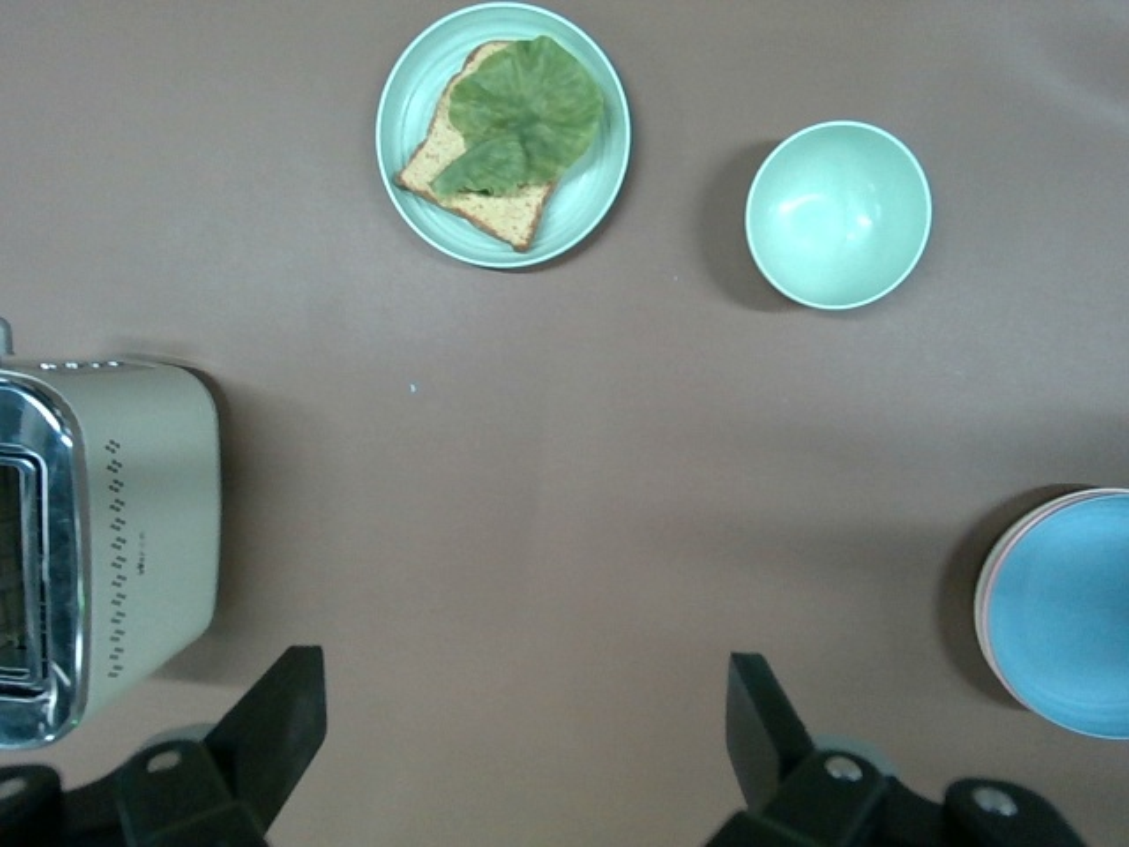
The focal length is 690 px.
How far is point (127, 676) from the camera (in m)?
0.489
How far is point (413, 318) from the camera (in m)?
0.573
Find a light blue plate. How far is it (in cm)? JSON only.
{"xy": [436, 53], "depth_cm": 53.4}
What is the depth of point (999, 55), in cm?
52.7
